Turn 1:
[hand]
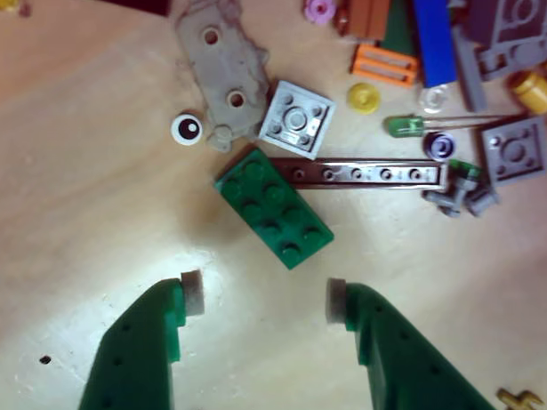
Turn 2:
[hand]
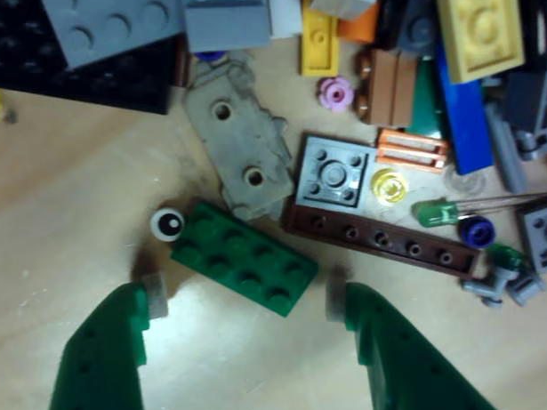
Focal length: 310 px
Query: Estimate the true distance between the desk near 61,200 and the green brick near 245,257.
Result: 5.2 cm
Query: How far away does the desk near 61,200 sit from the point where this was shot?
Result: 8.3 cm
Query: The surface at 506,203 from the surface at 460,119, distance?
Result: 3.1 cm
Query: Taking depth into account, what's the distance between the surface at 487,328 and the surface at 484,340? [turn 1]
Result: 0.5 cm
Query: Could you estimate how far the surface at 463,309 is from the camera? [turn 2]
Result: 9.5 cm
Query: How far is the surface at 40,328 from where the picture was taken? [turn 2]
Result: 8.9 cm
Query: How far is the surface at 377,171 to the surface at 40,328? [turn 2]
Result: 10.7 cm
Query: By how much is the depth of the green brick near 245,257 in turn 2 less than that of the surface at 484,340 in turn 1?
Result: 2.0 cm
